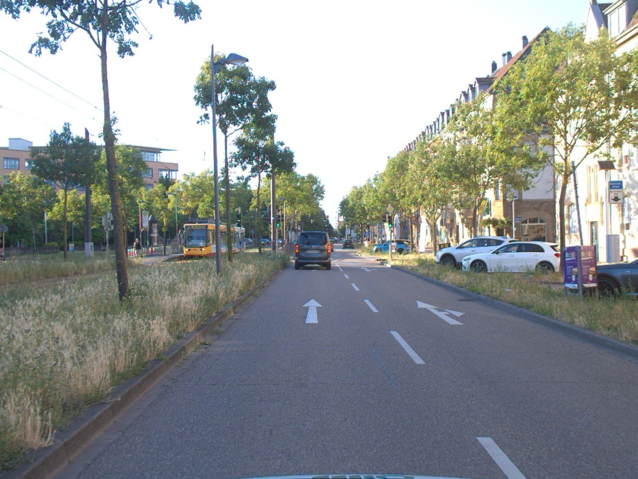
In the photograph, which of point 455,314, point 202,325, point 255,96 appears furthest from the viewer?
point 255,96

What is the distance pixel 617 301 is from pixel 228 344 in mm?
8279

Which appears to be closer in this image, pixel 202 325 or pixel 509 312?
pixel 202 325

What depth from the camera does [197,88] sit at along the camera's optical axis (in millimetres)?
22774

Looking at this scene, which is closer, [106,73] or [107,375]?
[107,375]

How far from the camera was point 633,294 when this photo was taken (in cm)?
1283

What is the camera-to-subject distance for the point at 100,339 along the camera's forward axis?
7.32m

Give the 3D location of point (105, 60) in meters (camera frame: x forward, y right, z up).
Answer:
(10.73, -3.53, 2.82)

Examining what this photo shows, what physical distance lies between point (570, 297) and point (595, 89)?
30.4 ft

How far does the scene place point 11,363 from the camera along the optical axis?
5514 millimetres

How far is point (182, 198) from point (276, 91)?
53.9 m

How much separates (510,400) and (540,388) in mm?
502

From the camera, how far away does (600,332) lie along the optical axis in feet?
32.9

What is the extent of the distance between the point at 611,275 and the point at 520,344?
20.8ft

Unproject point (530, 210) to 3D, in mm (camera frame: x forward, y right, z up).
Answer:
(62688, 20734, 2748)

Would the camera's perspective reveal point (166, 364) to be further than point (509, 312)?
No

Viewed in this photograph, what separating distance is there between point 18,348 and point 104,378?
81cm

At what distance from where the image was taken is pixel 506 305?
1482 cm

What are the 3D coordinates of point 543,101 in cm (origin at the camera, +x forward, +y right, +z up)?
(2071, 726, 424)

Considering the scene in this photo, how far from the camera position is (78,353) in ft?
21.0

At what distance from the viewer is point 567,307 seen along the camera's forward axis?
12.3 metres

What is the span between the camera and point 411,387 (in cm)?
668

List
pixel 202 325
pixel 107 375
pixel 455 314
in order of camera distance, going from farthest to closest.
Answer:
pixel 455 314, pixel 202 325, pixel 107 375
